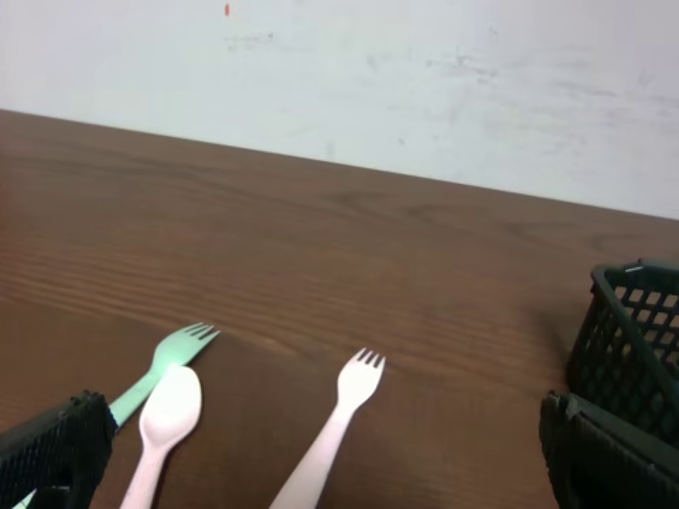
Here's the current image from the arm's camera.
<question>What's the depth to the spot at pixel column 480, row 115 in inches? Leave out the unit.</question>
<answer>22</answer>
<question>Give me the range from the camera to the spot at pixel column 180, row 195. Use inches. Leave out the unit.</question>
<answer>19</answer>
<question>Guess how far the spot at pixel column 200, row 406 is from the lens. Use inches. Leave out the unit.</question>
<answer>11</answer>
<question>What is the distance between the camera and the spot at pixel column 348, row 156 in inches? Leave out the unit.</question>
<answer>24</answer>
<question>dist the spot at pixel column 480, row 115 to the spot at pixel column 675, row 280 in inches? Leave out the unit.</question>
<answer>12</answer>
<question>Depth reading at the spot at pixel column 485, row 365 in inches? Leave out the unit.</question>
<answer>14</answer>
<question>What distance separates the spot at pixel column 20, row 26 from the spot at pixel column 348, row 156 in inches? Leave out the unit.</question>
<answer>17</answer>
